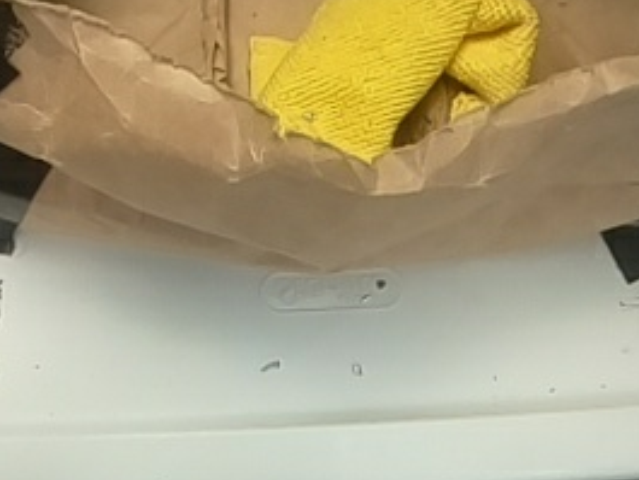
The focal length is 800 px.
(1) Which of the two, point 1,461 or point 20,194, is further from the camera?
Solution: Point 1,461
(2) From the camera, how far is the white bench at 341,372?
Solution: 28.0 cm
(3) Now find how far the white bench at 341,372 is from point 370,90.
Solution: 9.6 cm
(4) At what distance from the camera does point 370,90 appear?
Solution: 26.0 cm
